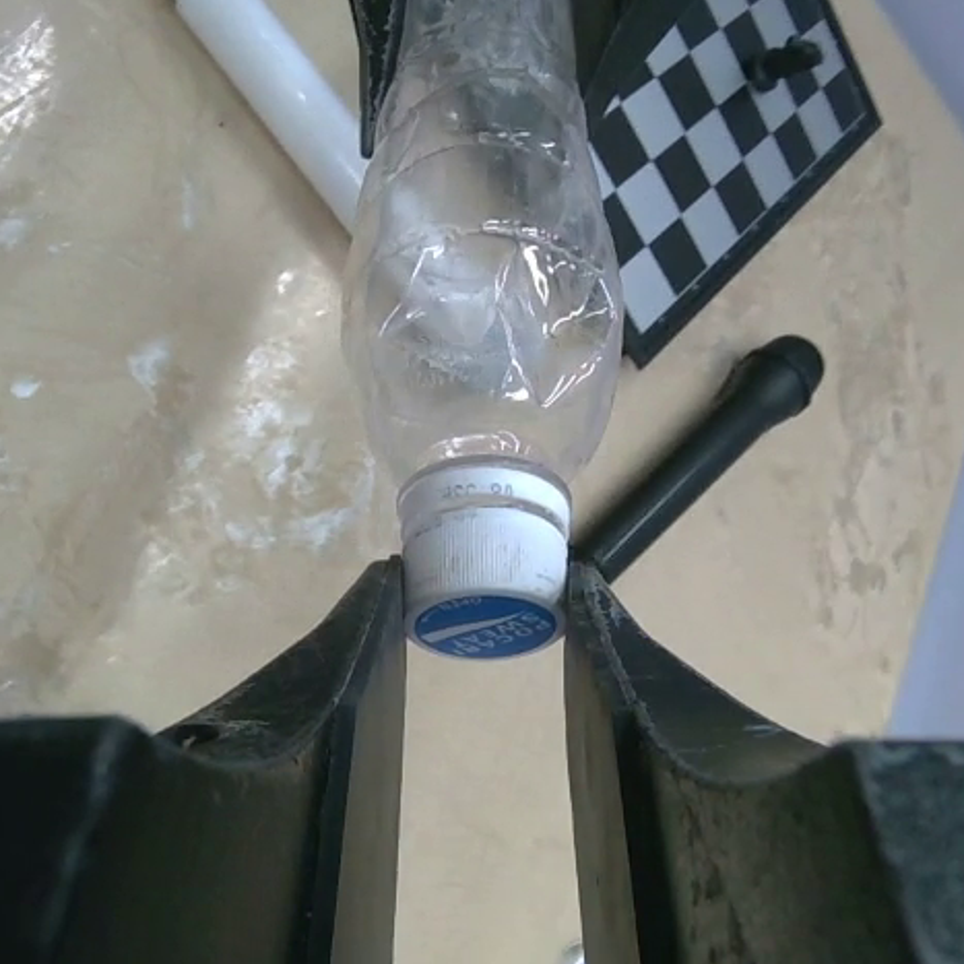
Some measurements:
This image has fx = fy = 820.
Input: If this photo were flipped upside down, would the round white cap seen at <486, 527> appear above the bottle seen at <482, 314>?
Output: yes
Input: When a scanner sweeps this picture from top to bottom, does it reach the round white cap seen at <486, 527> later than the bottle seen at <482, 314>?
Output: yes
